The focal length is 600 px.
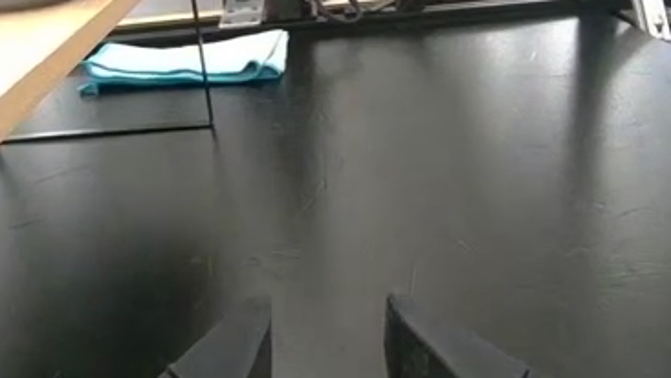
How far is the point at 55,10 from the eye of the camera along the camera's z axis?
11.14 inches

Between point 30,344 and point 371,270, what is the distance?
19.1cm

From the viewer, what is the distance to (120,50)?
0.677 meters

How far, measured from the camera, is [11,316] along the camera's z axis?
31.7 cm

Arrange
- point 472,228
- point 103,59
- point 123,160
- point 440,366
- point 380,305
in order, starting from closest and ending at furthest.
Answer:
point 440,366 < point 380,305 < point 472,228 < point 123,160 < point 103,59

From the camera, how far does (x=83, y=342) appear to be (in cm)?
29.8

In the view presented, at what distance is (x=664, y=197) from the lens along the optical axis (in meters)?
0.392

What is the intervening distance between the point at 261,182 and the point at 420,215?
0.121m

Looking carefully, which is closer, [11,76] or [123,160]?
[11,76]

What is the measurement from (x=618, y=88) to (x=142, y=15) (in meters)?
0.589

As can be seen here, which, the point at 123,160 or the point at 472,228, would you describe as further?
the point at 123,160

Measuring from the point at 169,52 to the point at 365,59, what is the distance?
22.3 cm

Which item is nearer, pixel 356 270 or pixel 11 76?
pixel 11 76

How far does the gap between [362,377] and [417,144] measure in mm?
240

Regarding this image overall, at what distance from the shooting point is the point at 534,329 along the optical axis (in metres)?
0.297

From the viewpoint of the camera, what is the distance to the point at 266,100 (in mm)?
567

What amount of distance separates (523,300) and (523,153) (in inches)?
6.51

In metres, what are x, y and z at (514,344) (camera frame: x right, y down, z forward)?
(0.084, 0.074, 0.289)

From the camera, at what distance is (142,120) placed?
1.788ft

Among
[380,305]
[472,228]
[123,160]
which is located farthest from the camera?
[123,160]

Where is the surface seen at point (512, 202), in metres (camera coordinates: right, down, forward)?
(0.112, 0.009, 0.394)

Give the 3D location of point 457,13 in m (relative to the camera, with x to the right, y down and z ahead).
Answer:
(0.146, -0.213, 0.757)

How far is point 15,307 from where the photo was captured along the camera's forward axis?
32.3 centimetres
